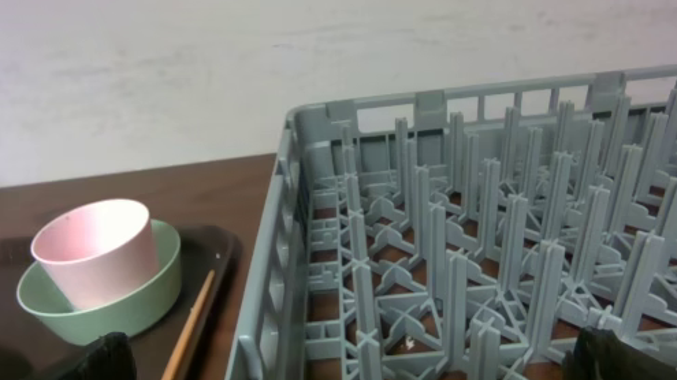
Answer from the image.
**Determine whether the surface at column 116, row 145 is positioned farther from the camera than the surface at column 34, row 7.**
Yes

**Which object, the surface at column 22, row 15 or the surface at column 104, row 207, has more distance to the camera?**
The surface at column 22, row 15

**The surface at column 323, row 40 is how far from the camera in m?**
0.553 m

